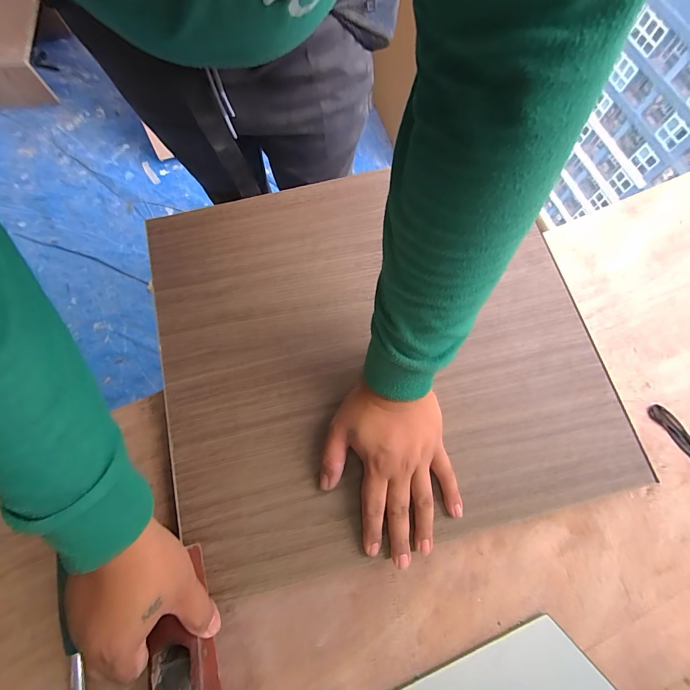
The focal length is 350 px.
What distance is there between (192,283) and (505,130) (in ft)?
1.191

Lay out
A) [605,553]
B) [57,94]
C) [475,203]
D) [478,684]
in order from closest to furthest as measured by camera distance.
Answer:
1. [475,203]
2. [478,684]
3. [605,553]
4. [57,94]

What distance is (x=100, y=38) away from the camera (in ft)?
1.339

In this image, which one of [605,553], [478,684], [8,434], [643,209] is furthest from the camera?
[643,209]

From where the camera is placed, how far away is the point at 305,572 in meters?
0.335

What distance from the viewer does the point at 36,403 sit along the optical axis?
0.740ft

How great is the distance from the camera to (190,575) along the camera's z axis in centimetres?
28.8

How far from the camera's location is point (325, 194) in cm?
44.9

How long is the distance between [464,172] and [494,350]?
0.822ft

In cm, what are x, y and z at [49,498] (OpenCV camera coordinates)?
(-19.8, 10.3, 23.5)

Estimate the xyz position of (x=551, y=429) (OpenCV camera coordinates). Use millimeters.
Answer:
(216, 89, 367)

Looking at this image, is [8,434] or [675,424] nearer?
[8,434]

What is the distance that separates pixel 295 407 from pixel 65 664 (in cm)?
32.5

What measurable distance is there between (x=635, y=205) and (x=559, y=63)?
0.446 metres

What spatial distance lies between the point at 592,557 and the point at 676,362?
24.1 centimetres

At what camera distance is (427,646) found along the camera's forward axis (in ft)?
1.097

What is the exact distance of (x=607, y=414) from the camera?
0.368 meters

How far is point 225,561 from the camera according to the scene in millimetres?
333

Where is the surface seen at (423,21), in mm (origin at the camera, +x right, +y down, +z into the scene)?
(38, -156, 170)

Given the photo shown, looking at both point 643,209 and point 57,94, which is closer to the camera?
point 643,209

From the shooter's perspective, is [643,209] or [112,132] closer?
[643,209]

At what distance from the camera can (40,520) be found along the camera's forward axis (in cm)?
23.0

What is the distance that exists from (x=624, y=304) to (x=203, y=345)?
1.651 ft
